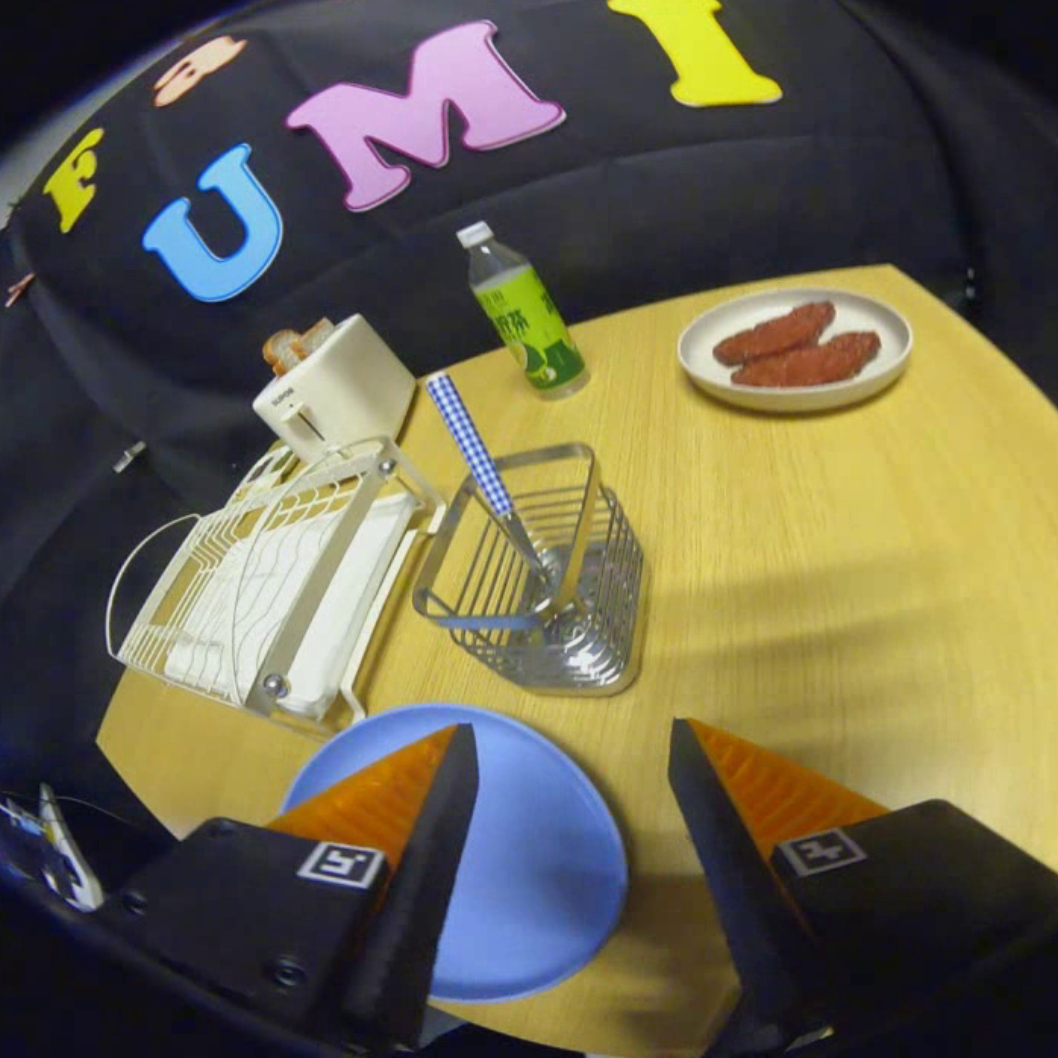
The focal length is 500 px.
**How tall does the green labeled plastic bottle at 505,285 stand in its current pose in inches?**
about 7.9 inches

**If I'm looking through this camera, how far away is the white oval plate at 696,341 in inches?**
about 16.1 inches

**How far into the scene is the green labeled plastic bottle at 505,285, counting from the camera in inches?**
about 14.9 inches

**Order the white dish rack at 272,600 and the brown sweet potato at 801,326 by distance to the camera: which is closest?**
the brown sweet potato

